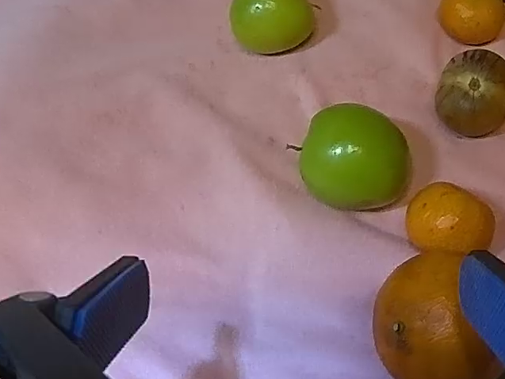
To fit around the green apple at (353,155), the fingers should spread 52 mm.
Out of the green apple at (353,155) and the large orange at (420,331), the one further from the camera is the green apple.
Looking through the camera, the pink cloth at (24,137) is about 301 mm away.
